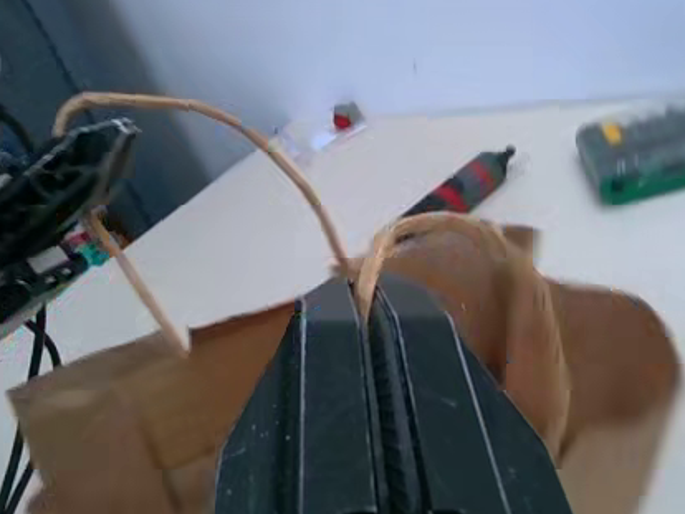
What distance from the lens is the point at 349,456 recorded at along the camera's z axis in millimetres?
62

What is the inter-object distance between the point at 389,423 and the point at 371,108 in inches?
32.17

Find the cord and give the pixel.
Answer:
(288,166)

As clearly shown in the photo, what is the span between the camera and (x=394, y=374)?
73 millimetres

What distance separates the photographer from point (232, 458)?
0.07 m

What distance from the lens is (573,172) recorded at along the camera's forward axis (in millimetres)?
561

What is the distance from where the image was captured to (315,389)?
69 mm

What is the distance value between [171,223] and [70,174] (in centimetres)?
59.1

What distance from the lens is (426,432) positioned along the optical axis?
6.4 cm

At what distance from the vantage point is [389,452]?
6.6 centimetres

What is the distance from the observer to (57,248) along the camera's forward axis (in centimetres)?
26.9

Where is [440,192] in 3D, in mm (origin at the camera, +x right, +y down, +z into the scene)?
(81, -53, 541)

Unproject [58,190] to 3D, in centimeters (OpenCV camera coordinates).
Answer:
(-11.4, -2.7, 25.5)

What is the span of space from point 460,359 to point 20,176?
0.768 ft
